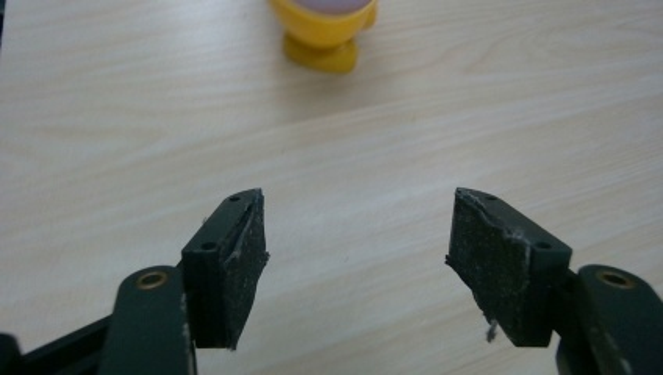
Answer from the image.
1. distance from camera to the bowl at pixel (324, 32)?
(a) 18 centimetres
(b) 26 centimetres
a
2. distance from camera to the point at (351, 167)?
(a) 4 centimetres
(b) 9 centimetres
(c) 19 centimetres
(d) 41 centimetres
c
3. distance from camera to the point at (193, 85)?
(a) 20 centimetres
(b) 10 centimetres
a
